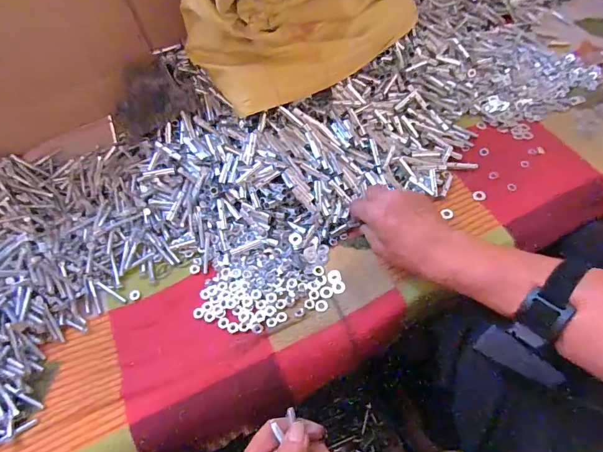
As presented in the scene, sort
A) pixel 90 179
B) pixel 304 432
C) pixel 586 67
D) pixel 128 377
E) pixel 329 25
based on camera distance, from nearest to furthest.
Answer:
pixel 304 432, pixel 128 377, pixel 329 25, pixel 90 179, pixel 586 67

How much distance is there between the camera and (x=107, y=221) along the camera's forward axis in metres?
0.532

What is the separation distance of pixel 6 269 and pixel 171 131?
283 mm

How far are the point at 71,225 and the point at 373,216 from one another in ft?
1.372

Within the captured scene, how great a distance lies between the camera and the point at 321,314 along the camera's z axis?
1.538 ft

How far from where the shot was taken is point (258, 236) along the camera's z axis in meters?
0.513

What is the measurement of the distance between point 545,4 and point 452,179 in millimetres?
484

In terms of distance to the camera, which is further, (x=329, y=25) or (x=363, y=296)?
(x=329, y=25)

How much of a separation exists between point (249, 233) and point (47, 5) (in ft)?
1.278

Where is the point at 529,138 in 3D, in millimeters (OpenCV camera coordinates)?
(358, -137, 599)

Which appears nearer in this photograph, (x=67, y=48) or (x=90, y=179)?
(x=67, y=48)

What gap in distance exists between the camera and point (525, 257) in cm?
35.8

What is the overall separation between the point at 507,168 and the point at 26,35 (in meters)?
0.707

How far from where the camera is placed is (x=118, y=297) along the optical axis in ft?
1.647

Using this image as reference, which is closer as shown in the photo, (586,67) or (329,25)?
(329,25)

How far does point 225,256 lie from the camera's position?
51.3 centimetres

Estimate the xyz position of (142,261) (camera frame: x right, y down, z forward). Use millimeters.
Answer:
(-226, 50, 526)

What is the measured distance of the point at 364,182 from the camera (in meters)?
0.554

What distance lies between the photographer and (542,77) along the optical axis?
651 millimetres

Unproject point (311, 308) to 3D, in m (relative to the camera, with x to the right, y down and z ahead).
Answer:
(0.013, 0.106, 0.475)

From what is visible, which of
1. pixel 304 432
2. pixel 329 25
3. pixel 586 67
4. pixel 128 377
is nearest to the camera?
pixel 304 432

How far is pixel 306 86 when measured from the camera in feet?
1.805

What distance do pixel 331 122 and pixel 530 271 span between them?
1.116 ft
